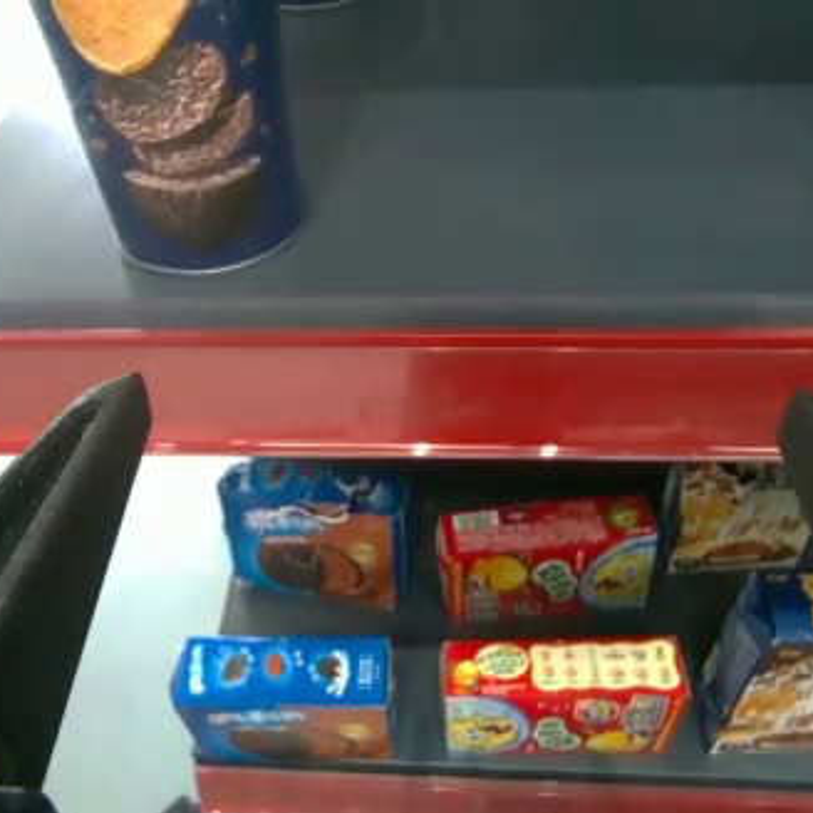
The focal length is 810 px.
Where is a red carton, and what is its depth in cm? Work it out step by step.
Location: (583, 692)
Edges: (444, 695), (687, 695)
Span in pixels = 687 - 444 = 243 px
Actual span ≈ 14.7 cm
Depth = focal length · actual span / span in pixels = 810 · 14.7 / 243 = 49.0 cm
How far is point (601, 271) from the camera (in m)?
0.244
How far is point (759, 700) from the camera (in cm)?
47.9
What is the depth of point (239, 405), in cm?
25.4
